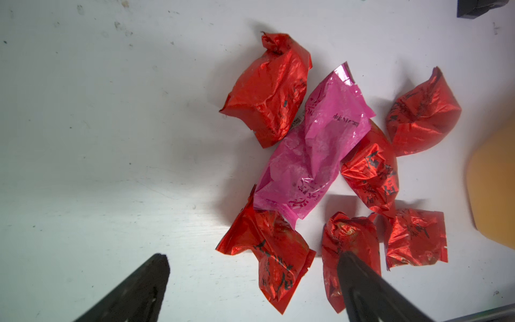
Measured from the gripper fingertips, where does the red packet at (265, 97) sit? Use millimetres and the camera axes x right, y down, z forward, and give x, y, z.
[7, -91, 32]

